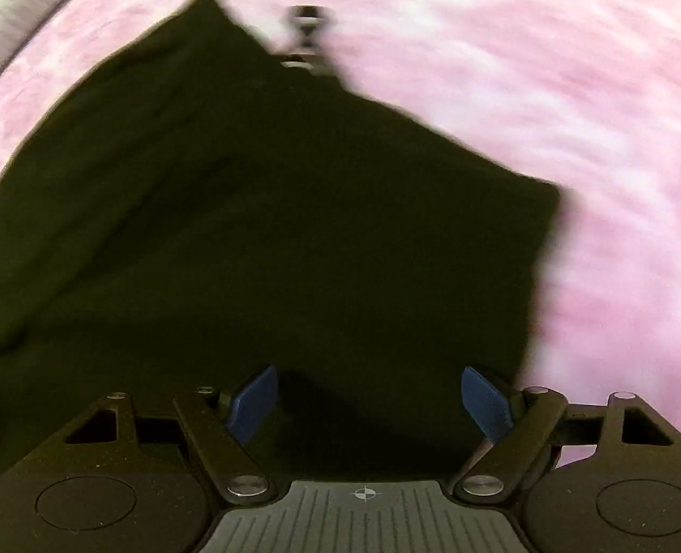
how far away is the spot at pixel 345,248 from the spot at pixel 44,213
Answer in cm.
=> 24 cm or so.
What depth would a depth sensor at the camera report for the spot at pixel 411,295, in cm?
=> That's 16 cm.
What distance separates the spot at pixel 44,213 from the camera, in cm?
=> Maybe 24 cm.
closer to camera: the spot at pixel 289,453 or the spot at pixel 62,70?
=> The spot at pixel 289,453 sits closer.
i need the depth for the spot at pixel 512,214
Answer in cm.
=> Maybe 17 cm.
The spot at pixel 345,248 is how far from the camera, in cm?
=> Approximately 17 cm.
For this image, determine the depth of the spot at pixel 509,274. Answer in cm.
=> Looks like 16 cm.
